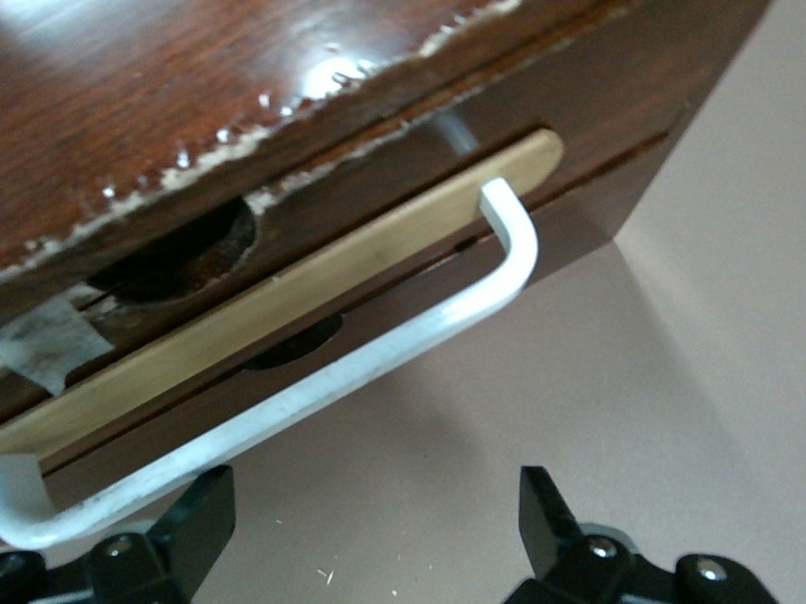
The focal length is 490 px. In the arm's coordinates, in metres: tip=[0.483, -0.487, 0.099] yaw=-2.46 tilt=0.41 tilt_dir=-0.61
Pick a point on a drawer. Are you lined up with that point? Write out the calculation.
Drawer: at (291, 308)
Going straight down, the gripper lands at: (413, 479)
Offset right in the image ≈ -0.018 m
Offset up in the image ≈ 0.054 m
Image right, in the arm's axes = (cos(yaw), sin(yaw)) = (cos(-2.46), sin(-2.46)) = (-0.777, -0.630)
Image up, in the arm's axes = (-sin(yaw), cos(yaw)) = (0.630, -0.777)
Move = offset right × image right + offset up × image up = -0.018 × (-0.777, -0.630) + 0.054 × (0.630, -0.777) = (0.048, -0.031) m
New position = tip + move = (0.483, -0.487) + (0.048, -0.031) = (0.531, -0.518) m
Length of the move = √(0.048² + (-0.031)²) = 0.057 m
Lined up (within 0.02 m)? 0.057 ≥ 0.02, so no
